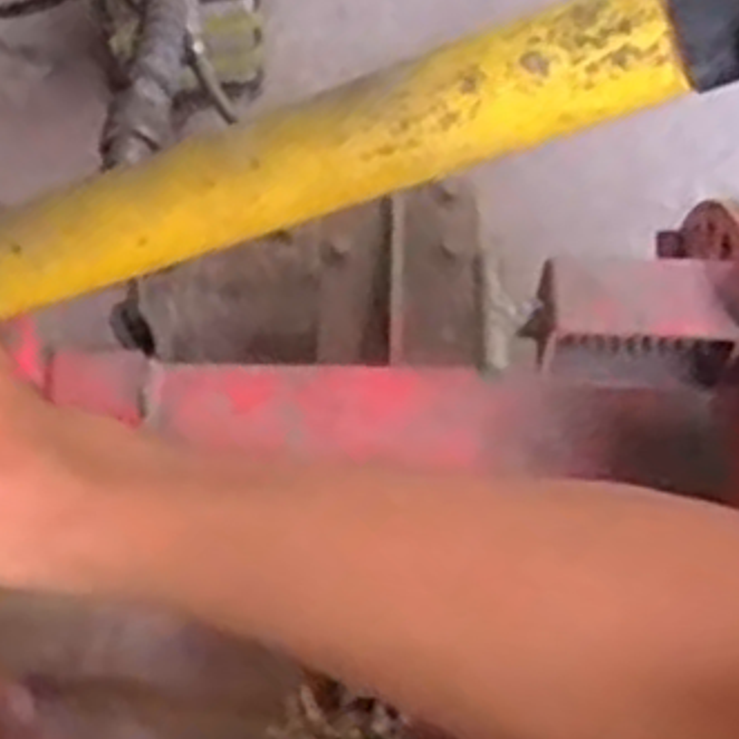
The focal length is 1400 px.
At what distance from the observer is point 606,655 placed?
376 mm

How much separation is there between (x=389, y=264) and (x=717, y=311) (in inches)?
12.03

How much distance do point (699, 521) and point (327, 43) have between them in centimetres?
93.6

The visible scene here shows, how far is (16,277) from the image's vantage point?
689 millimetres

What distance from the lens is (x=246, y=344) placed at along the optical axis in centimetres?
109.8

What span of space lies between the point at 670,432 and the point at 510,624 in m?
0.423

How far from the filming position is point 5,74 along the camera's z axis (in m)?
1.240

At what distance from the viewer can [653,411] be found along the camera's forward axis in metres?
0.777

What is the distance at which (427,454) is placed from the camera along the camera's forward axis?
2.722 feet

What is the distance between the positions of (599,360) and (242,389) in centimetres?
21.1

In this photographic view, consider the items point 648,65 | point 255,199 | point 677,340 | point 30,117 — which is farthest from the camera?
point 30,117

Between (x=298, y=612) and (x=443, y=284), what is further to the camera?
(x=443, y=284)

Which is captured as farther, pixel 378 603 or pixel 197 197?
pixel 197 197

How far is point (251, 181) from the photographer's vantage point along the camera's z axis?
648mm

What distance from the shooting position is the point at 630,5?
58.2 centimetres

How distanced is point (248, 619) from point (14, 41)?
3.466ft

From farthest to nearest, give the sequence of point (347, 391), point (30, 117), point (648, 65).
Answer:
1. point (30, 117)
2. point (347, 391)
3. point (648, 65)

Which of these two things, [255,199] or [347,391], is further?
[347,391]

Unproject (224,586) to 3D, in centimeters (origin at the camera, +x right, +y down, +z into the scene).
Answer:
(-3.9, 5.7, 37.1)

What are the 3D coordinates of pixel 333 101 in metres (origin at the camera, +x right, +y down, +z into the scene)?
(-0.016, -0.122, 0.633)

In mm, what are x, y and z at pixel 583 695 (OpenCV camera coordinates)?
(57, 86, 378)

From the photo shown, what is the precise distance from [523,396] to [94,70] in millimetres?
595

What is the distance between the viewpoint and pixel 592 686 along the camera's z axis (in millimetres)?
377
